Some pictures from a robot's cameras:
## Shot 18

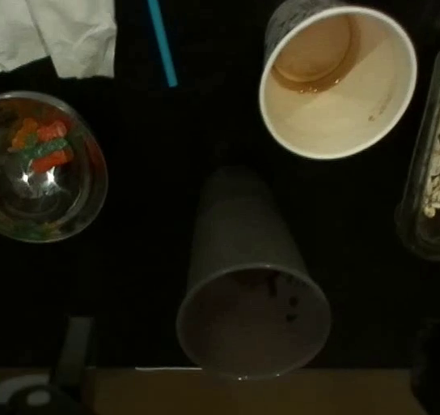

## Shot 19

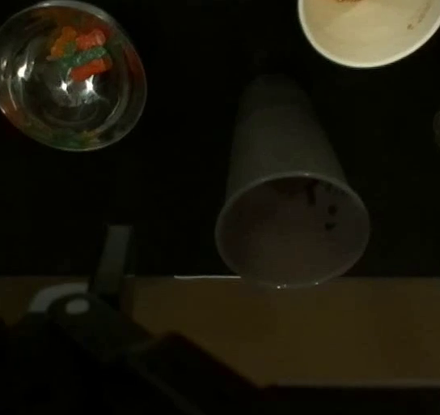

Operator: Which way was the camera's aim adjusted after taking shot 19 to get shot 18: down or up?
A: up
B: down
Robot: A
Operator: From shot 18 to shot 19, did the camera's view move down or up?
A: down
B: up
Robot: A
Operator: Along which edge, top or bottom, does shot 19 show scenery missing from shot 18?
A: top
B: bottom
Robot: B
